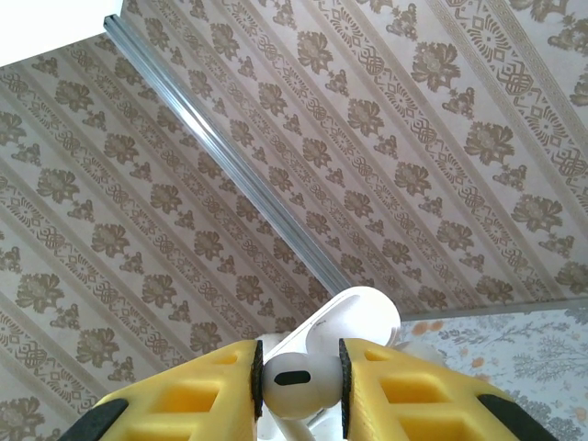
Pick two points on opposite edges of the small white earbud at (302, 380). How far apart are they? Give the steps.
Actual size ≈ 1.5 cm
Opposite edges: (302, 354), (302, 418)
Size in pixels = 418 − 354 = 64 px
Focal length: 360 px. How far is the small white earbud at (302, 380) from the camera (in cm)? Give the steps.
Depth = focal length × actual size ÷ size in pixels = 360 × 1.5 ÷ 64 = 8.4 cm
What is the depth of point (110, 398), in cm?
6.3
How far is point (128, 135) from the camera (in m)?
0.758
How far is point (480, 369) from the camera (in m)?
0.580
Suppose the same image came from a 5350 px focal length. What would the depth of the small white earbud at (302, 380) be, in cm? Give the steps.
Depth = focal length × actual size ÷ size in pixels = 5350 × 1.5 ÷ 64 = 125.4 cm
